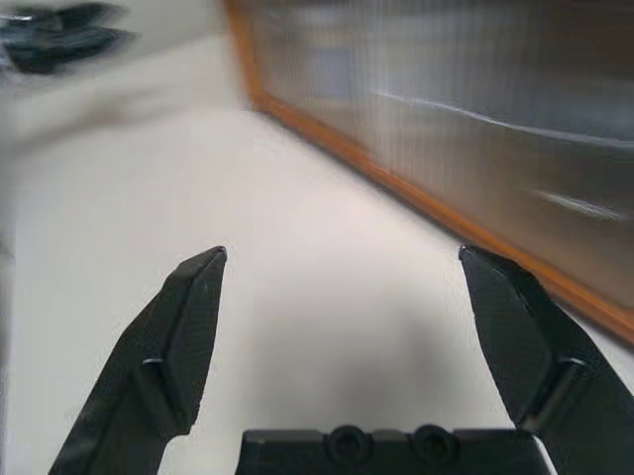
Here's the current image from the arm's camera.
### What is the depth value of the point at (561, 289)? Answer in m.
0.203 meters

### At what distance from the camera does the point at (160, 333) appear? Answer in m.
0.071 meters

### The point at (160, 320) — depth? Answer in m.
0.074 meters

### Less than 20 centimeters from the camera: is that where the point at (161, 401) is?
Yes

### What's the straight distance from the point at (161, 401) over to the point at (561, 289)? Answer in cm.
20.5 centimeters

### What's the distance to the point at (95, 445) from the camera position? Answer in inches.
2.2 inches

